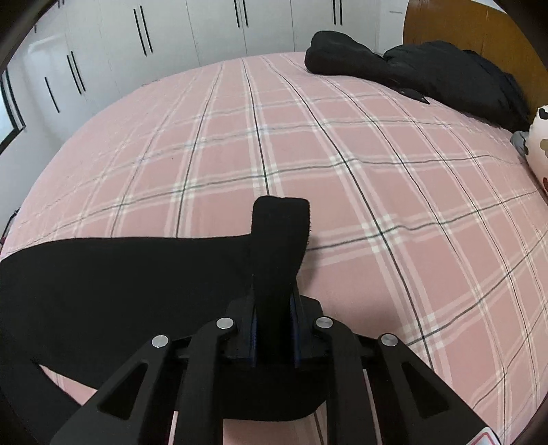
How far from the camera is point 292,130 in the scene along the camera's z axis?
252 mm

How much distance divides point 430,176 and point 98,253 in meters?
0.366

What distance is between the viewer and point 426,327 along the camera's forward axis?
0.355ft

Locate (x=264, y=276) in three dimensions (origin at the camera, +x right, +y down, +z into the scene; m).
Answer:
(-0.006, 0.021, 0.095)

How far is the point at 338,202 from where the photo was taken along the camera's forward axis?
0.580ft

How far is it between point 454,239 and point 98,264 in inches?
13.22

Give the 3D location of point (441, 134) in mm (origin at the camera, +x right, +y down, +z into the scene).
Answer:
(282, -165, 256)

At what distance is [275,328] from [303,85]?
45.8 centimetres

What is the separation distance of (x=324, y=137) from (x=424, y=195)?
136 mm

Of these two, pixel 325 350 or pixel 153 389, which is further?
pixel 325 350

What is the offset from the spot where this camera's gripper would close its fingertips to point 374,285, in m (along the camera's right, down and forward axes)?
(0.065, 0.002, 0.003)

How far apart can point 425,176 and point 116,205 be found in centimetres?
36.2

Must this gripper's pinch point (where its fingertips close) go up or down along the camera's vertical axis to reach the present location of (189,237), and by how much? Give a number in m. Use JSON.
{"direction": "up", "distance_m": 0.030}

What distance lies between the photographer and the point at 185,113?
335 mm

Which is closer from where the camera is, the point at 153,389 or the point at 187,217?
the point at 153,389

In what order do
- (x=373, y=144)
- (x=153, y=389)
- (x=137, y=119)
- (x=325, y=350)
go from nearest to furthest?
(x=153, y=389) → (x=325, y=350) → (x=373, y=144) → (x=137, y=119)

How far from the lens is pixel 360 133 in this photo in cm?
24.4

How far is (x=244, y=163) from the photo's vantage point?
21.7cm

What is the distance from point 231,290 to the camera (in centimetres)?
13.4

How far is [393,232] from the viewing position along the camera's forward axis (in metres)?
0.155

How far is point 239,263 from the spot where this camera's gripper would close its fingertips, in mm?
34

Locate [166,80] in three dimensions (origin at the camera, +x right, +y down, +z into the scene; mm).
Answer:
(-471, -633, 641)

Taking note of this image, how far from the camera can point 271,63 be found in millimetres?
570

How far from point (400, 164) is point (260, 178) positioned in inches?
6.31

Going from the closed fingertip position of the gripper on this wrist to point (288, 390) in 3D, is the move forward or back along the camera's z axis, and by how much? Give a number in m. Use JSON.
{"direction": "back", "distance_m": 0.042}

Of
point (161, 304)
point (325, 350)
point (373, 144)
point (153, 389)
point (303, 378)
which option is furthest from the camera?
point (373, 144)

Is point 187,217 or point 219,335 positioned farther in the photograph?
point 187,217
